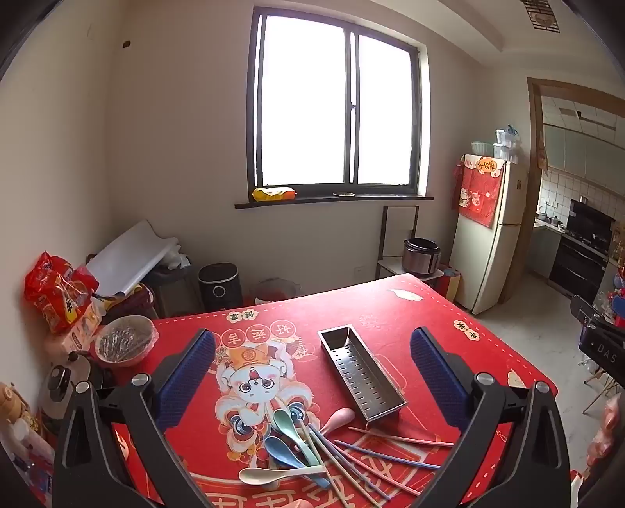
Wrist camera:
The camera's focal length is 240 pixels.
Could you estimate how far the spot at (420, 249) is from the camera? No need to be exact. Use a full sentence. The spot at (420, 249) is at a depth of 148 cm.
Estimate the real-world distance between the spot at (197, 324) and the spot at (229, 238). No need to be exact. Use a full sentence. The Euclidean distance from the spot at (197, 324) to the spot at (229, 238) measures 78 cm.
Find out if the spot at (247, 171) is farther than 59 cm from the camera yes
Find the depth of the spot at (229, 238). No need to be exact. Use a full sentence. The estimated depth of the spot at (229, 238) from the camera is 137 cm.
Judging from the image, how far is the spot at (508, 323) from the spot at (247, 171)? No need to be exact. Use a full sentence. The distance from the spot at (508, 323) to the spot at (247, 171) is 249 cm.
i need the depth for the spot at (361, 420)
No need to be exact. Use a full sentence. Seen from the camera, the spot at (361, 420) lies at a depth of 40 cm.
